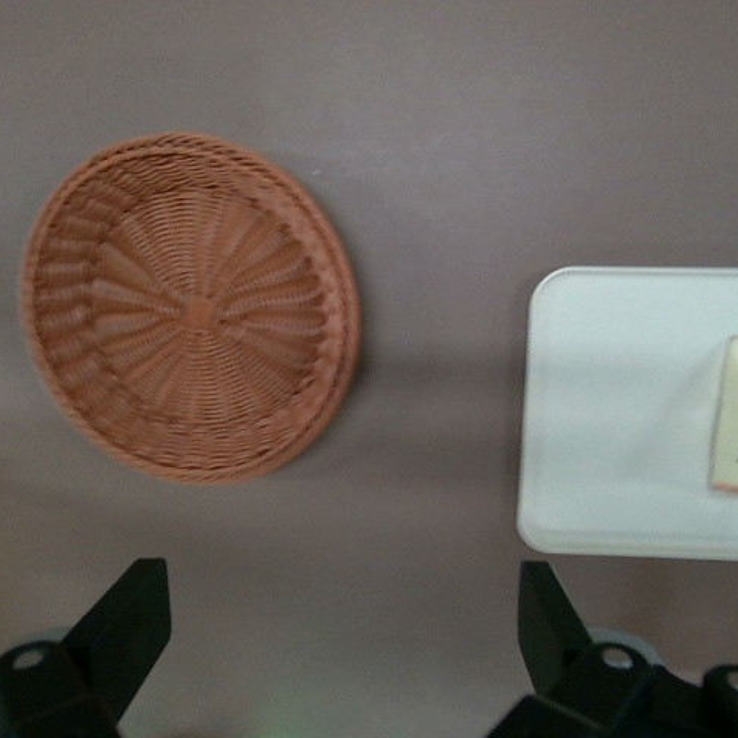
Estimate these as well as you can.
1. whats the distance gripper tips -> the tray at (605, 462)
43.7 cm
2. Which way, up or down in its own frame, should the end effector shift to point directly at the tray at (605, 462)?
down
